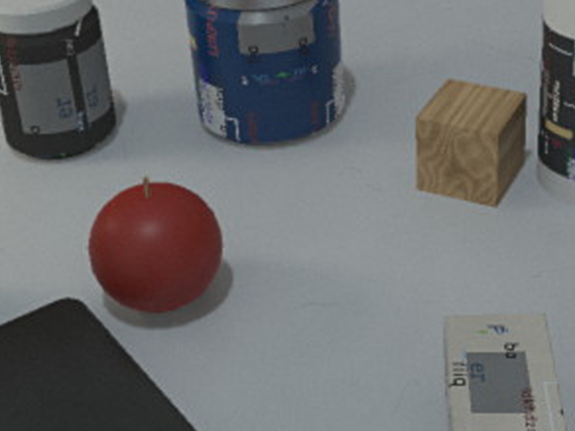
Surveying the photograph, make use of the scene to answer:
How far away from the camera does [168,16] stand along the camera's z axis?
2.815 feet

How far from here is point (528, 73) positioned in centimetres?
75.5

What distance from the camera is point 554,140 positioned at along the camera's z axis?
62.5cm

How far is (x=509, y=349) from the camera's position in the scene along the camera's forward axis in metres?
0.495

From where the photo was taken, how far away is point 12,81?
0.677 meters

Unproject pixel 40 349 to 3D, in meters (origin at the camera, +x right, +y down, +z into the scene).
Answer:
(-0.111, 0.060, 0.561)

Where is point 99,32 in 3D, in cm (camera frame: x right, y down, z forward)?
(-10.6, -10.4, 68.9)

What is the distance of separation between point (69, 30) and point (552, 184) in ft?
0.900

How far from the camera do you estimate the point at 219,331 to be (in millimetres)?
575

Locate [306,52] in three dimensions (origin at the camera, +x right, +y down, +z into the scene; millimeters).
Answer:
(10, -91, 673)

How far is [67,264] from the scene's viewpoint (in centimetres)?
62.6

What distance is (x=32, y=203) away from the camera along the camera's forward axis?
0.674 meters

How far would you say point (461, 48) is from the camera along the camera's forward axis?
0.789 meters
